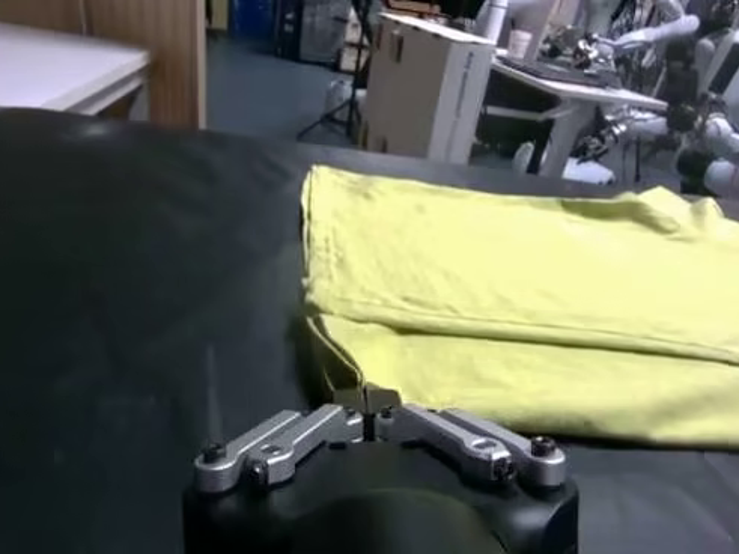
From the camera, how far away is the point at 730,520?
225 mm

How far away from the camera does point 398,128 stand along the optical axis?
1444mm

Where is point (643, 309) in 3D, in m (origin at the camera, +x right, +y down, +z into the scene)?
(0.201, 0.024, 0.373)

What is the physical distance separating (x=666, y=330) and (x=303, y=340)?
0.831 feet

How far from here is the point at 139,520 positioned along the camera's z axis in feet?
0.57

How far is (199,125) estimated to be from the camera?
1011 millimetres

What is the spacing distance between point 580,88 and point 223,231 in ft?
4.38

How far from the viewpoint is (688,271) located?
0.45m

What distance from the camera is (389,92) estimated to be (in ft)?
4.96

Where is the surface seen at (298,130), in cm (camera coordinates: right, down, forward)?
(-50.7, -104.1, 349.4)

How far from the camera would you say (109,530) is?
167 mm

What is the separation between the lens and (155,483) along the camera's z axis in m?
0.19

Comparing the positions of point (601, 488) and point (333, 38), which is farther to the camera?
point (333, 38)

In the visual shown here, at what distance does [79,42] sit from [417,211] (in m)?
0.88

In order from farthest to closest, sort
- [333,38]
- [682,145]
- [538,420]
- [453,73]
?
[333,38] → [682,145] → [453,73] → [538,420]

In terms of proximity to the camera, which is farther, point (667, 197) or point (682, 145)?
point (682, 145)

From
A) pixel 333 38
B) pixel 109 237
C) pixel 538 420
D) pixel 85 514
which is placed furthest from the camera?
pixel 333 38

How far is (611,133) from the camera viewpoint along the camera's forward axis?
2146 mm

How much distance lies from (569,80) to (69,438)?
1.56m

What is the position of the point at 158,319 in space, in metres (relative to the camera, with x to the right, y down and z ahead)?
(-0.117, 0.024, 0.269)

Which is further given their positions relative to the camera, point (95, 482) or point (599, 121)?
point (599, 121)

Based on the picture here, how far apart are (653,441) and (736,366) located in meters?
0.12

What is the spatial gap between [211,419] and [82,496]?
57 millimetres
